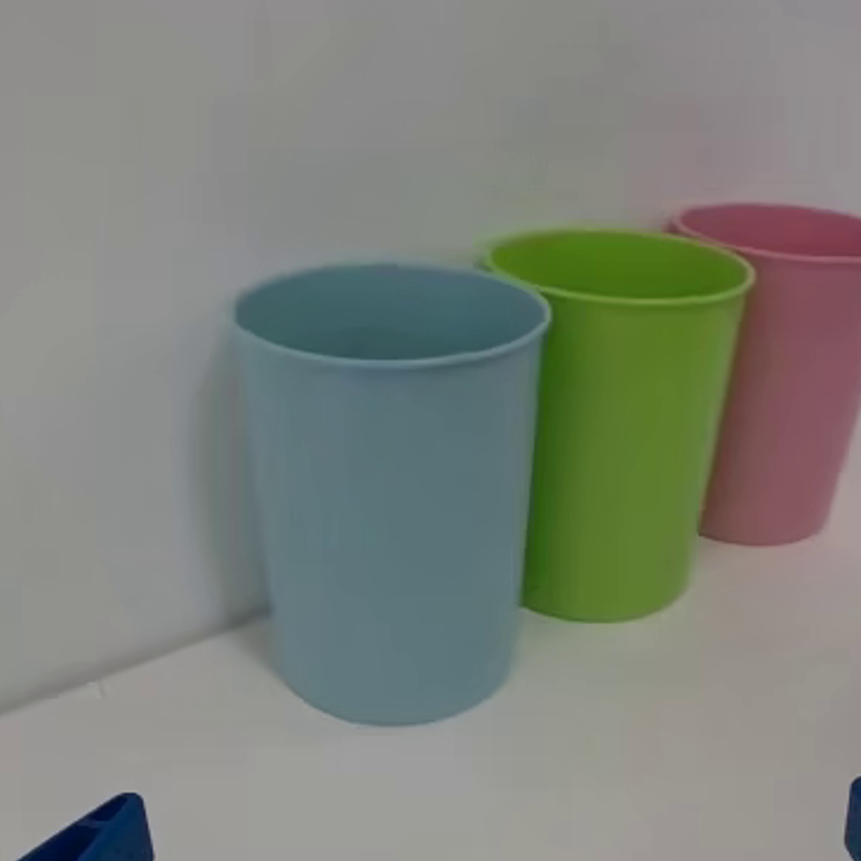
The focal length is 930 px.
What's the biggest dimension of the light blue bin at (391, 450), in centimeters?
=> 26.3
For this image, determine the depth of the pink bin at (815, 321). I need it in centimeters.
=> 61.5
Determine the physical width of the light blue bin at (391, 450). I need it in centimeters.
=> 14.5
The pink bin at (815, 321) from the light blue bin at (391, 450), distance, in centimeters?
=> 33.3
